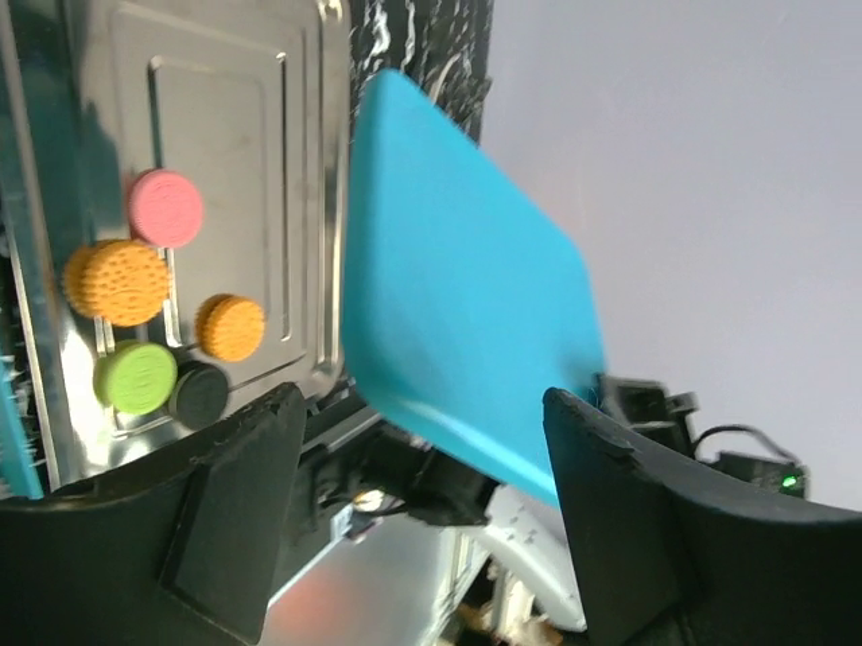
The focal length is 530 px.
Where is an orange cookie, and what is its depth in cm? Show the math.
Pixel: (232, 330)
Endpoints: (233, 296), (233, 361)
Size in the image = 361 − 296 = 65 px
Actual size ≈ 4.6 cm
Distance = focal length × actual size ÷ size in the image = 530 × 4.6 ÷ 65 = 37.5 cm
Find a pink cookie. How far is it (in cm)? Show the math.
Pixel: (166, 205)
Endpoints: (166, 170), (166, 246)
Size in the image = 246 − 170 = 76 px
Actual size ≈ 4.4 cm
Distance = focal length × actual size ÷ size in the image = 530 × 4.4 ÷ 76 = 30.7 cm
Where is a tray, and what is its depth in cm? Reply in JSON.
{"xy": [220, 93], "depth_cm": 33.1}
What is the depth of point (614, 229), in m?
0.70
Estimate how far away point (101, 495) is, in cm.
6.8
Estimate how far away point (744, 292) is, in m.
0.65
